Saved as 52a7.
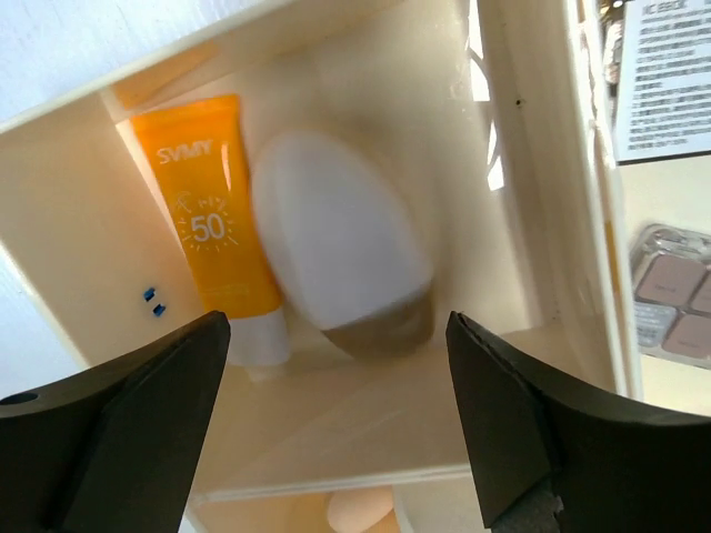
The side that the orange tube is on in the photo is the left.
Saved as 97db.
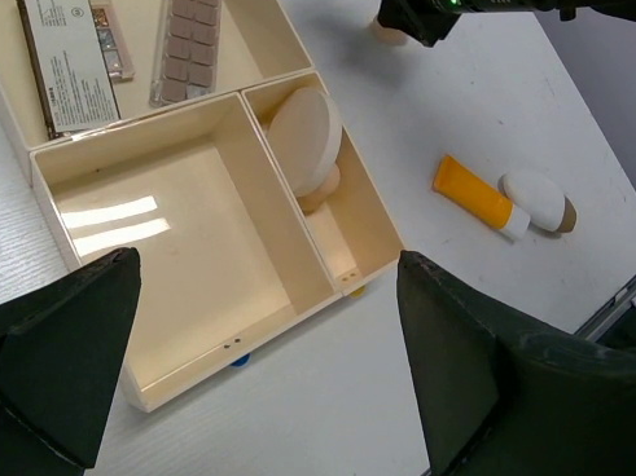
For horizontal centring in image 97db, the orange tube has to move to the left.
